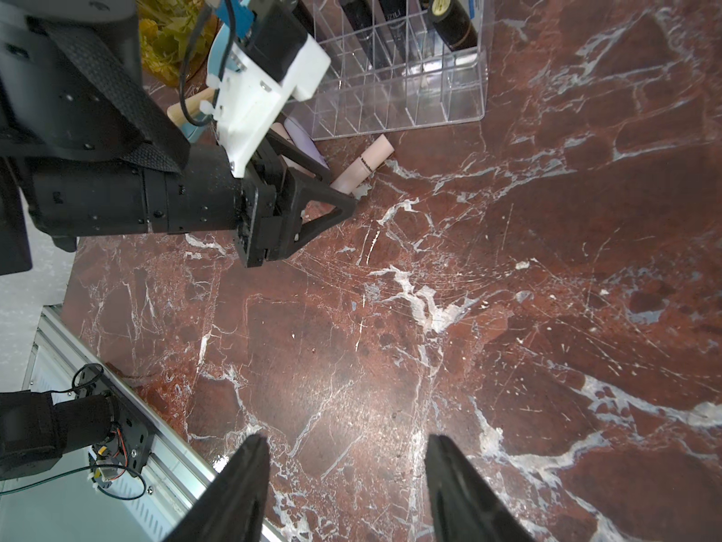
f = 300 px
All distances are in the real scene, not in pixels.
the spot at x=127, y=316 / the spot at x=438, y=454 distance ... 21.1 inches
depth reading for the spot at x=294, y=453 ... 12.2 inches
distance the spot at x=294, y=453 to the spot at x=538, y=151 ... 13.4 inches
